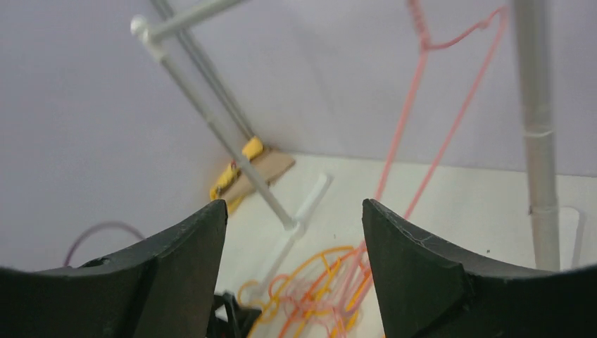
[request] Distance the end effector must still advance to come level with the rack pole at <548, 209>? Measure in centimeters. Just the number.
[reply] 8.6
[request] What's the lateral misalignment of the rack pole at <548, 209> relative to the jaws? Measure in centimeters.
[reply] 26.5 right
